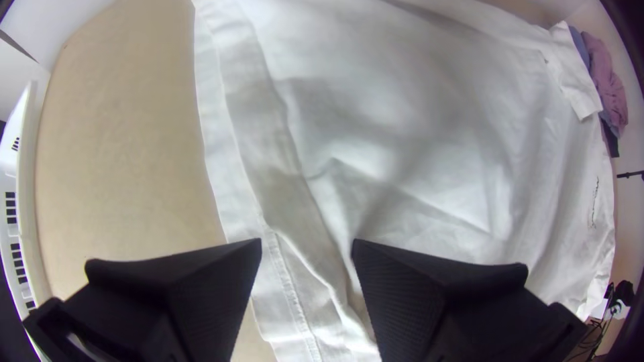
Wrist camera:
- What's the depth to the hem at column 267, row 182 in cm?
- It's roughly 12.1 cm from the lens.
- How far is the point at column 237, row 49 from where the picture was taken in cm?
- 12.7 cm or so.
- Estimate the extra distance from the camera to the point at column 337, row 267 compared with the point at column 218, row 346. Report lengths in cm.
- 5.3 cm more distance.
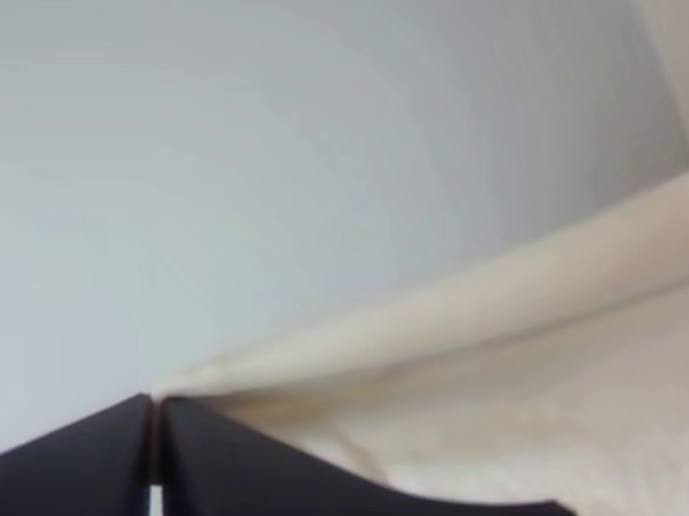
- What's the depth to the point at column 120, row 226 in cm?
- It's roughly 83.2 cm from the lens.
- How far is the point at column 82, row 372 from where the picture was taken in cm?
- 80.5 cm or so.
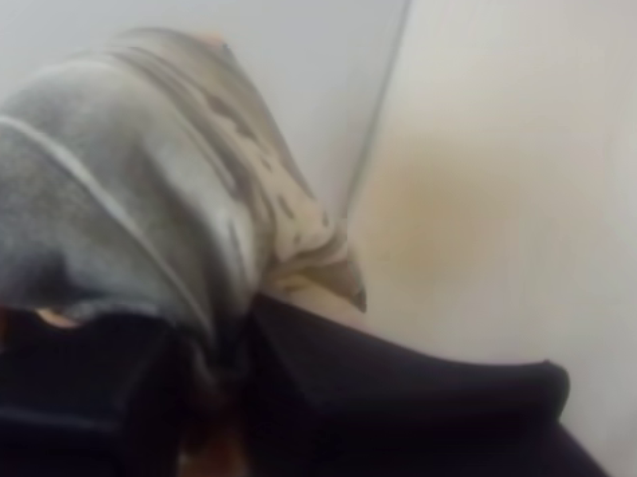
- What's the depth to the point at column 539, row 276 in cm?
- It's roughly 48.5 cm from the lens.
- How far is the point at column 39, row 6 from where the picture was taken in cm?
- 34.3 cm or so.
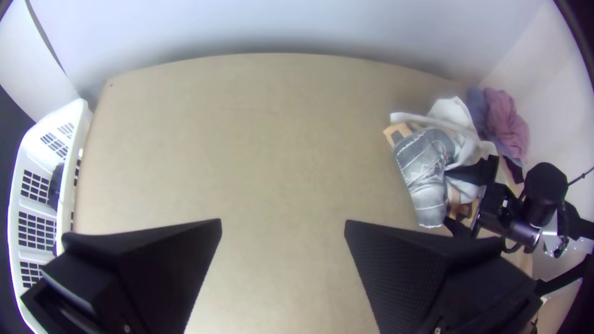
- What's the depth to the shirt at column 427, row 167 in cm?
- It's roughly 24.9 cm from the lens.
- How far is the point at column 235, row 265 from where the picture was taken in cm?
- 24.0 cm or so.
